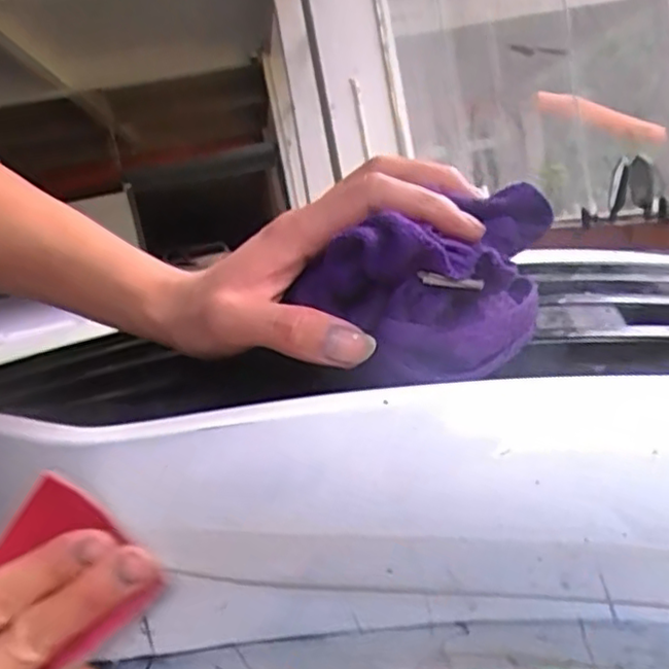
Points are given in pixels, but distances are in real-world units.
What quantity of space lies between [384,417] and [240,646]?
4.41 inches

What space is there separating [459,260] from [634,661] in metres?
0.169

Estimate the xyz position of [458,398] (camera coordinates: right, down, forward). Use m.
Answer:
(0.049, 0.025, 0.270)

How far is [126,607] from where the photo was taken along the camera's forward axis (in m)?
0.273

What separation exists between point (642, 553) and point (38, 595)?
233 mm

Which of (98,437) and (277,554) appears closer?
(277,554)

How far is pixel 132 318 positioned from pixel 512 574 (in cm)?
21.8

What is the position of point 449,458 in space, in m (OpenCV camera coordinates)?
(0.044, 0.047, 0.263)

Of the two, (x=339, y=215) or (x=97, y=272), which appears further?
(x=97, y=272)

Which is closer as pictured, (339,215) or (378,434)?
(378,434)

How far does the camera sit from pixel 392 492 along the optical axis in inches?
10.51

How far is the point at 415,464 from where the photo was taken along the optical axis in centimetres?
26.6

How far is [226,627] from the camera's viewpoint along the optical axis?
0.924 feet

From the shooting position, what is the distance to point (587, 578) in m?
0.256

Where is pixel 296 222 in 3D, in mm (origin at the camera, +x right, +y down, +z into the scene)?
(-17, -50, 309)

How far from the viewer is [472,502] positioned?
0.261m

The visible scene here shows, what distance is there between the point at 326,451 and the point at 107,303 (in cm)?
15.3

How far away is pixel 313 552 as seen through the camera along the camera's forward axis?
0.893 feet

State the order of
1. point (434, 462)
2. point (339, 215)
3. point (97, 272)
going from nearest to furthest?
point (434, 462)
point (339, 215)
point (97, 272)

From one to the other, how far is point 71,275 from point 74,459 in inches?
4.24

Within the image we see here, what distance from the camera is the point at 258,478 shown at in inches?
10.92

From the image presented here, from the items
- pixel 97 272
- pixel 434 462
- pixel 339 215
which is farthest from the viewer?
pixel 97 272

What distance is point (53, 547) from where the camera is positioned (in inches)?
11.11
